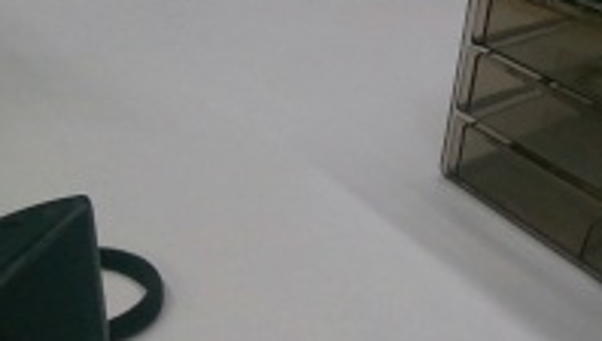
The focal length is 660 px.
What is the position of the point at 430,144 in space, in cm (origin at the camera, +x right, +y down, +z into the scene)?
(6.9, -1.4, 34.5)

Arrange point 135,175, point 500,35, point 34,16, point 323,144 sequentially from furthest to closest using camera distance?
point 34,16 → point 323,144 → point 135,175 → point 500,35

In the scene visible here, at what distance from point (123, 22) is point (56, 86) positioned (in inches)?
3.84

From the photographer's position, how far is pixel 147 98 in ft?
1.246

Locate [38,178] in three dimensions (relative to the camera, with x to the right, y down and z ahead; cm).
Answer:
(-11.8, 0.4, 31.2)

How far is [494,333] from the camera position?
0.775ft

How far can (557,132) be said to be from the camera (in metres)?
0.253

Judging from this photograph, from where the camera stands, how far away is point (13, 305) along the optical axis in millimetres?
71

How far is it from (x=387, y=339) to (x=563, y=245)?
0.091 metres

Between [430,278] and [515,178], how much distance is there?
6.1cm

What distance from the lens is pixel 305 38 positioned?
46.0 centimetres

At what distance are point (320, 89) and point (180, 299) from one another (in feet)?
0.596

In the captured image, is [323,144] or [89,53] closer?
[323,144]

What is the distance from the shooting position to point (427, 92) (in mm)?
394

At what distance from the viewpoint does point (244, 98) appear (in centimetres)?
38.1

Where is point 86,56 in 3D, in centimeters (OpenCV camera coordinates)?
(-13.1, -7.0, 42.2)

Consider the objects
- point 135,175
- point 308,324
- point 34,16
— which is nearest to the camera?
point 308,324

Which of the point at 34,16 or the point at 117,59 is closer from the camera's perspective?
the point at 117,59

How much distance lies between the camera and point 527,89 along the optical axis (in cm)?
26.0

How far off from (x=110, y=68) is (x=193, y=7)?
0.366 feet

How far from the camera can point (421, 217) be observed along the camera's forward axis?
0.292m

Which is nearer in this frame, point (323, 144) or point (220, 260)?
point (220, 260)
